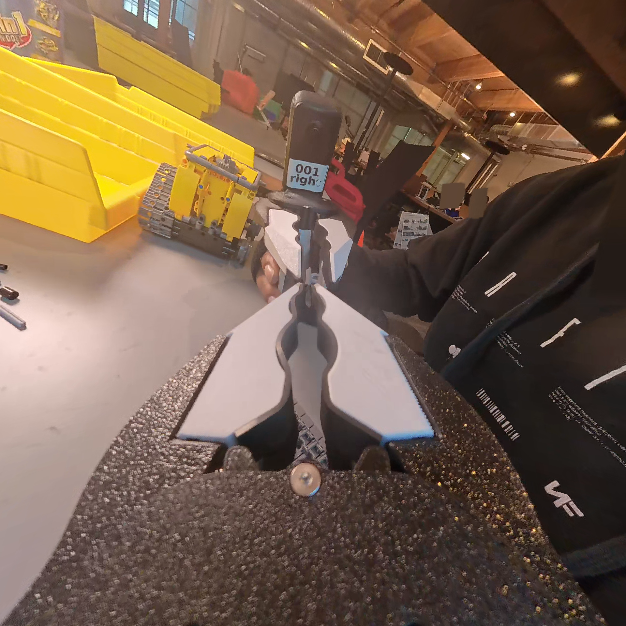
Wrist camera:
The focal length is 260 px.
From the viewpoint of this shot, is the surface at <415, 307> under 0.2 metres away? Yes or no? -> no
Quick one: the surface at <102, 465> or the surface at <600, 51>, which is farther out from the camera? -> the surface at <600, 51>
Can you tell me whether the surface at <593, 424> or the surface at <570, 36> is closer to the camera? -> the surface at <593, 424>
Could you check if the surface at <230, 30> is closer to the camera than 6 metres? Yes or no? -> yes
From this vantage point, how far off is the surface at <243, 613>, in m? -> 0.037 metres
